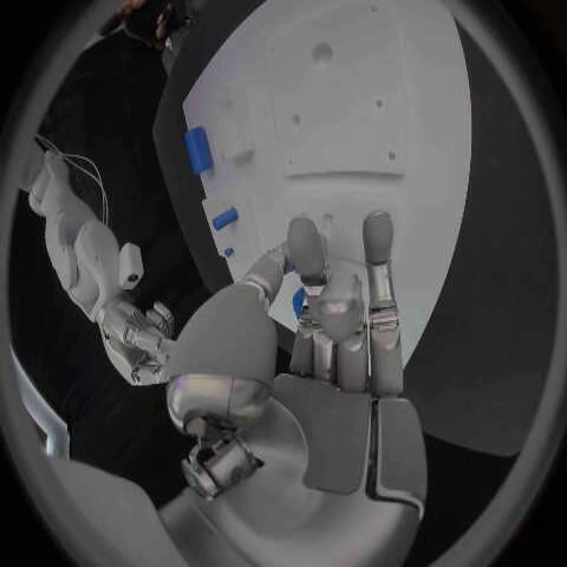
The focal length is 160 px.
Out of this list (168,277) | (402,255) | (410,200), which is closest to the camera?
(410,200)

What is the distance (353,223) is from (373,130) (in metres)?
0.061

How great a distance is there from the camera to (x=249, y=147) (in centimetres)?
14.5

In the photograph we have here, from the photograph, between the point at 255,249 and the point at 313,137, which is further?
the point at 255,249

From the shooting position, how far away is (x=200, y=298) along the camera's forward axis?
3.827 ft

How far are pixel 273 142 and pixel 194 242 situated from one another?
16.37 inches

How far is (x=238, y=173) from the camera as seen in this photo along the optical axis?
18.4cm

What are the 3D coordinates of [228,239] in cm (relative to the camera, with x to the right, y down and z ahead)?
(-9.8, -6.2, 26.0)

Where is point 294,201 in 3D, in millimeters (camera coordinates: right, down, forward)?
(9, -67, 152)

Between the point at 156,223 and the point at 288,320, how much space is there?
1.032 metres

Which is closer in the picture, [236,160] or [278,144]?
[278,144]

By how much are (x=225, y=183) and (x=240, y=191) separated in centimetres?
3.9

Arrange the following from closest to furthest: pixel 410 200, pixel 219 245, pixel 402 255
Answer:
pixel 410 200, pixel 402 255, pixel 219 245

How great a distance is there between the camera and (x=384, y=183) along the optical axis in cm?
9.6

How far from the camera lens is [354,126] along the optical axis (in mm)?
86

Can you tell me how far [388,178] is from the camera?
9.3cm

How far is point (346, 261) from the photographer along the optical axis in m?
0.149

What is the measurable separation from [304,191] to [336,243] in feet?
0.163

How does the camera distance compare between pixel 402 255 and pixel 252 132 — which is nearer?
pixel 402 255

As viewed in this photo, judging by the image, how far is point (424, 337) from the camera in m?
0.127

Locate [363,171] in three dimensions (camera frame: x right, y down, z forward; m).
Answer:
(0.059, -0.069, 0.101)

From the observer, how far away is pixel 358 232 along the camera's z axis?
122 mm
